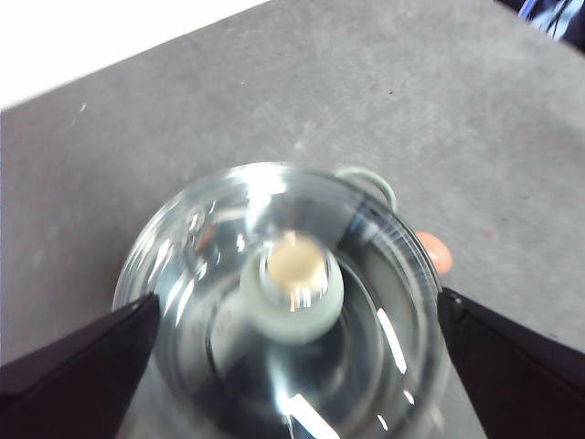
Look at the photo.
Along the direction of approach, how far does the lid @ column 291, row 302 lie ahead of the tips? 10.9 cm.
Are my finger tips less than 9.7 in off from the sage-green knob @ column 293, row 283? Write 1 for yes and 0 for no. 1
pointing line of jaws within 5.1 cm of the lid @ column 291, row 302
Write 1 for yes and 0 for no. 0
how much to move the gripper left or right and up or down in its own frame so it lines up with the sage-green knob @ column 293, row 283 Left: 0.3 cm, down: 5.5 cm.
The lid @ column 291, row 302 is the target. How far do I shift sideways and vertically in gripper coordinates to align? Left: 0.5 cm, down: 6.7 cm.
